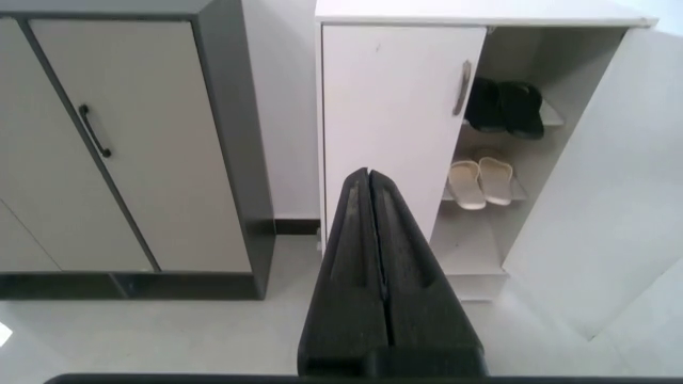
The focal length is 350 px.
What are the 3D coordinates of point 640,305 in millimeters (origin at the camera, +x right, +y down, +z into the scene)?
(864, 308, 989)

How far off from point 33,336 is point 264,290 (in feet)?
1.998

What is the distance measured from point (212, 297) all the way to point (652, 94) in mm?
1055

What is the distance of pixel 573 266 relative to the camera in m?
0.741

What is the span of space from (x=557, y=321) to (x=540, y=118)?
0.620 metres

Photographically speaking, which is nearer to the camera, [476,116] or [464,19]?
[464,19]

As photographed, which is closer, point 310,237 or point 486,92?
point 486,92

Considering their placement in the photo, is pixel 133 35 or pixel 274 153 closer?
pixel 133 35

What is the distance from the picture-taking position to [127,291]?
0.954m

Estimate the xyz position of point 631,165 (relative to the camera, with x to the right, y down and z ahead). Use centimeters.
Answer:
(50.5, -5.8, 59.6)

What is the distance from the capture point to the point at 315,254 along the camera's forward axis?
1095 mm

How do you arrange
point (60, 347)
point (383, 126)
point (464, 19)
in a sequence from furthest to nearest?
point (60, 347) > point (383, 126) > point (464, 19)

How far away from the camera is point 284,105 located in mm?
876

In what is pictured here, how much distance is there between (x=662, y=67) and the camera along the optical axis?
1.706 ft

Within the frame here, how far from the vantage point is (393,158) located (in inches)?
25.97

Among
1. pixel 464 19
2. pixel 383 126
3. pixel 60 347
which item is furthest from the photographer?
pixel 60 347

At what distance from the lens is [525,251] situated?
2.720 feet

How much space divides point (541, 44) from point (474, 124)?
30.1 centimetres

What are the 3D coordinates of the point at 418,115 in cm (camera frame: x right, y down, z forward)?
(13.5, -14.4, 60.1)

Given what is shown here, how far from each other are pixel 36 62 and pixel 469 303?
108.7 centimetres

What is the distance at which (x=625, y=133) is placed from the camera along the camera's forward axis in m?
0.586

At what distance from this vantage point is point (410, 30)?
51.2 cm

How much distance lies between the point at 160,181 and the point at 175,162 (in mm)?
66
